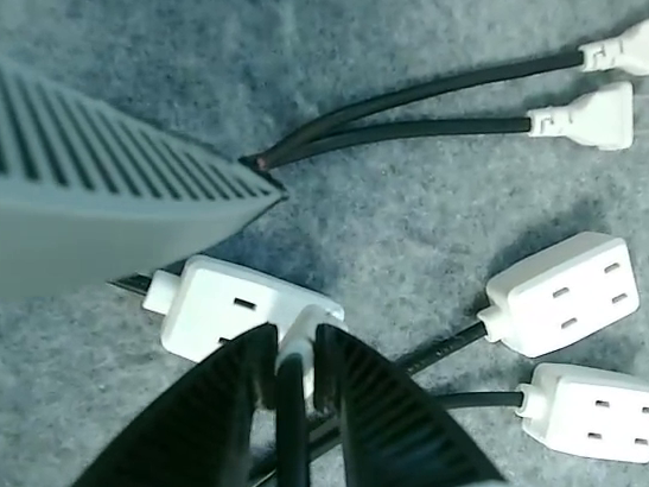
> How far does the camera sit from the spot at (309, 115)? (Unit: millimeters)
174 mm
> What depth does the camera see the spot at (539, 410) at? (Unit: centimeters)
20 cm
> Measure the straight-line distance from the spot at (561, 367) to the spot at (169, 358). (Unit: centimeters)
14 cm
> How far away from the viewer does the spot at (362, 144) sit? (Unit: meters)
0.18 m
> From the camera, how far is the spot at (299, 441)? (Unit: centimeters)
10 cm
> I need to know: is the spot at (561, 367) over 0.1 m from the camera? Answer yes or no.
yes
